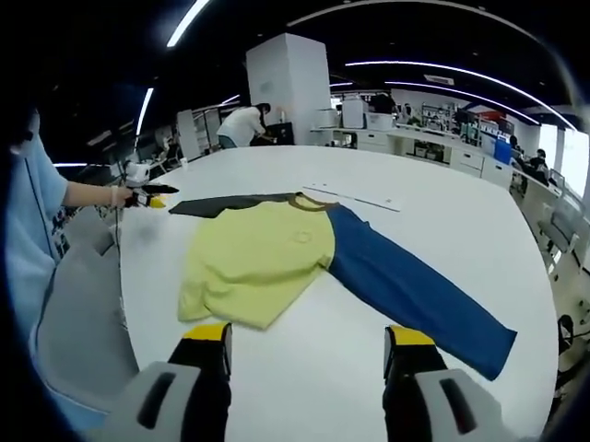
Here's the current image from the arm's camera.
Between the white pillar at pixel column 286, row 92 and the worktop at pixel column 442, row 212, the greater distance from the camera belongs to the white pillar.
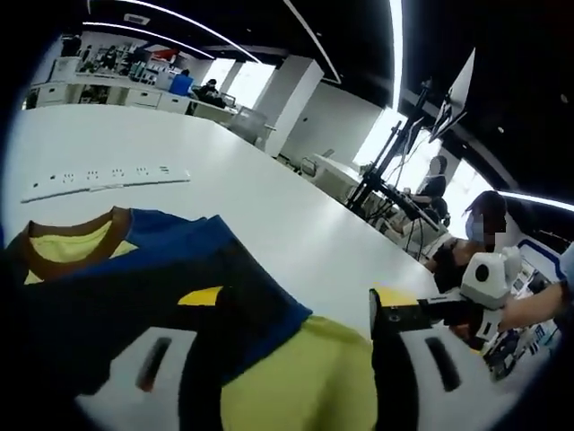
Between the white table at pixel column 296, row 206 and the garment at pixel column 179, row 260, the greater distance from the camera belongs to the white table.
